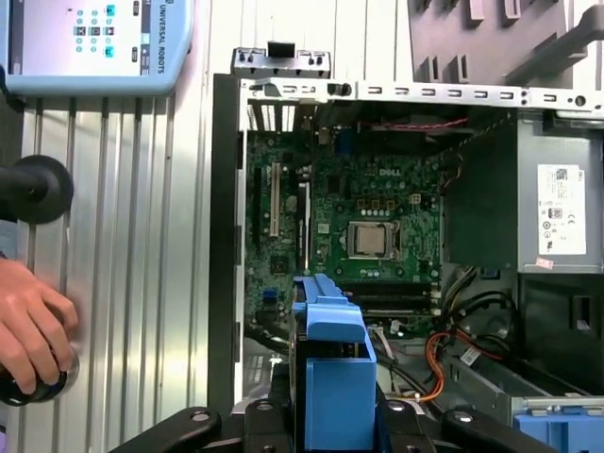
- Say the depth of the point seen at <95, 39>.
- 43.1 cm
- Estimate the distance between the camera and point <582, 386>.
- 35.7 cm
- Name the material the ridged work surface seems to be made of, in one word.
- Metal
- Find the distance between the point seen at <335, 373> and the camera.
- 10.9 cm
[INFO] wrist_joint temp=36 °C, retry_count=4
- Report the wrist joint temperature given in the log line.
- The log line gives a wrist joint temperature of 36 °C.
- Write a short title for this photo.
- Robot gripper above an open computer
- how far away is the motherboard seen at <363, 237> from the point seen at <335, 373>
- 34.5 cm
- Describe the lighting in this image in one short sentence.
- The scene is brightly lit, with pale glare on parts of the ridged surface.
